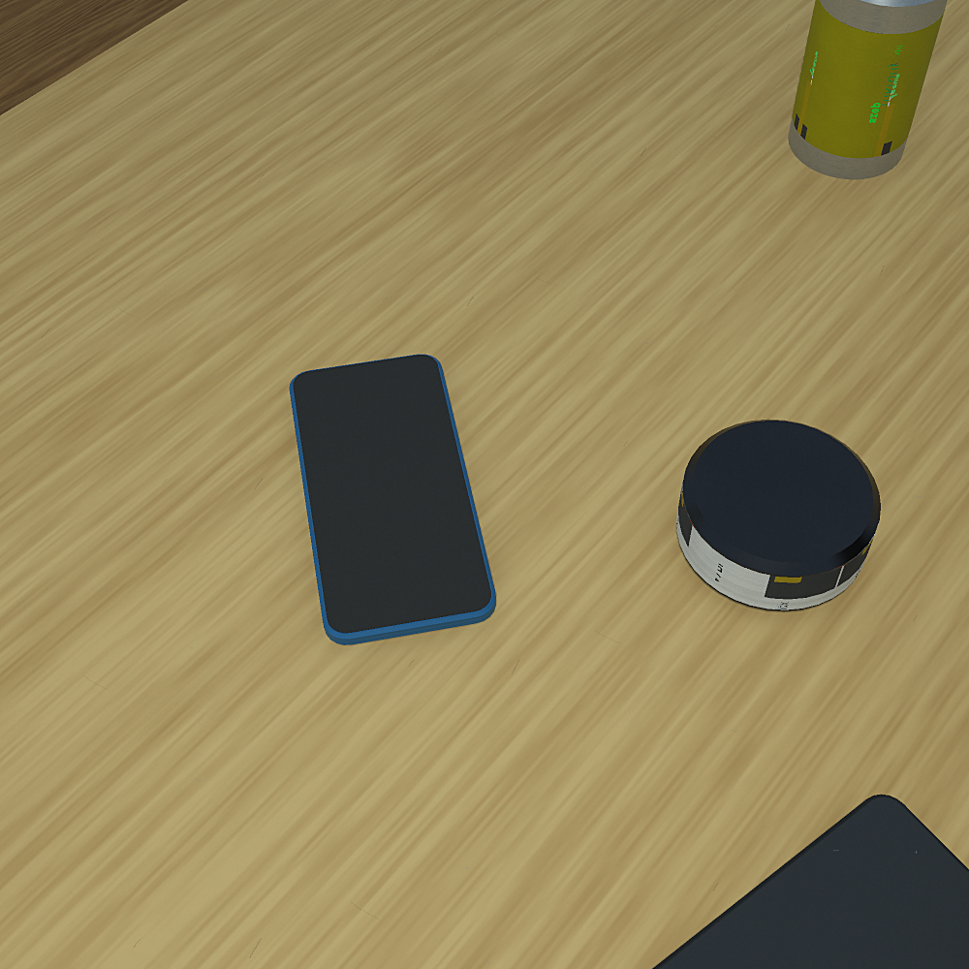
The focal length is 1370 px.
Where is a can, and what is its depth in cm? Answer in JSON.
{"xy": [777, 515], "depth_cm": 58.2}
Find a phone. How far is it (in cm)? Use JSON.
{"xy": [389, 501], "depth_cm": 62.2}
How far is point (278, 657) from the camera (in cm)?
58.2
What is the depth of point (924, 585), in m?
0.601
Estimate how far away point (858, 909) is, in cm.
50.5
